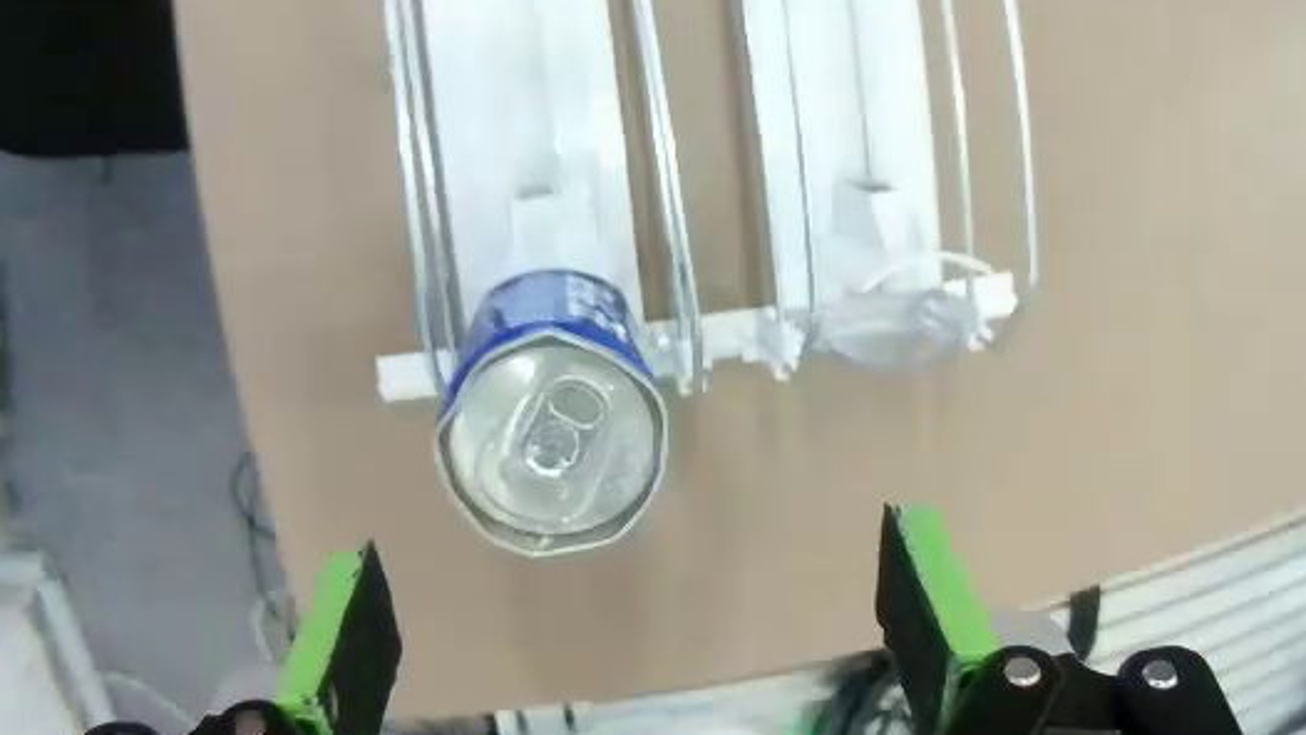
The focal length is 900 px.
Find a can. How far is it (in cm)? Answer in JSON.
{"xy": [552, 420], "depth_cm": 19.0}
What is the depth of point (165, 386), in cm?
125.3
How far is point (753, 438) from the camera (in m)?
0.344
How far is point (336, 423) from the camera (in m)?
0.333
